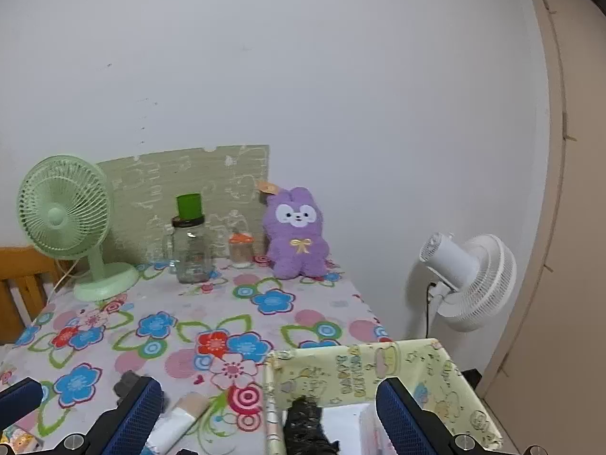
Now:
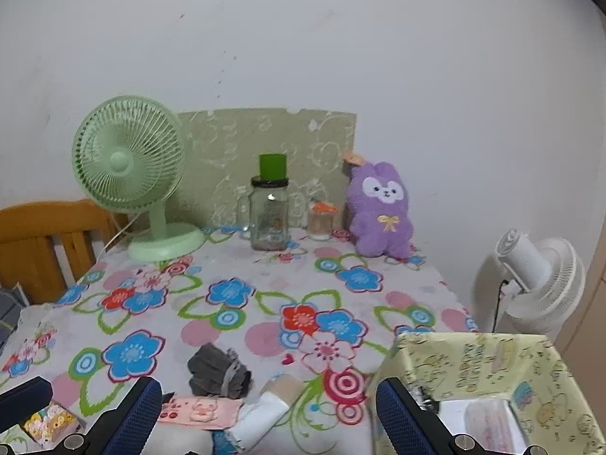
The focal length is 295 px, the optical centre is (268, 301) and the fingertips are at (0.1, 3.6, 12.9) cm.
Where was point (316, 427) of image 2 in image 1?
[219, 434]
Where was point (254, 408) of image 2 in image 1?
[166, 420]
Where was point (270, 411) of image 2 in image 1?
[179, 423]
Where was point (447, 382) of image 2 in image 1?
[330, 390]
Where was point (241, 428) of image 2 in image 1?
[155, 437]
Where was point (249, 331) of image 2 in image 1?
[169, 358]
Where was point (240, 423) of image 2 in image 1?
[154, 432]
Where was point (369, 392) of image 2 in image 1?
[261, 402]
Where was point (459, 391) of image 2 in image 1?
[347, 397]
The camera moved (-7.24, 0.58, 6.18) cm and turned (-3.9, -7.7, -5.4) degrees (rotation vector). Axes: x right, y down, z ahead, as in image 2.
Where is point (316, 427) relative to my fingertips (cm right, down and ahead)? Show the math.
Match in image 1: (219, 434)
Lens distortion: too large to triangulate
Depth by eye ≈ 26.0 cm
Right of the camera ≈ 4.6 cm
Down from the camera ≈ 12.0 cm
From the fingertips = (right, down, depth) - fingertips = (4.6, 12.0, 26.0) - (0.1, 3.6, 12.9) = (4.5, 8.4, 13.1) cm
Is that point where the fingertips would close? no
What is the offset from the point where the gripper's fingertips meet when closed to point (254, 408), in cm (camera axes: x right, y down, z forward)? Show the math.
Match in image 1: (166, 420)
Lens distortion: too large to triangulate
Depth by eye ≈ 26.2 cm
Right of the camera ≈ -1.3 cm
Down from the camera ≈ 10.0 cm
From the fingertips = (right, down, depth) - fingertips = (-1.3, 10.0, 26.2) - (0.1, 3.6, 12.9) = (-1.4, 6.4, 13.3) cm
Is that point where the fingertips would close? no
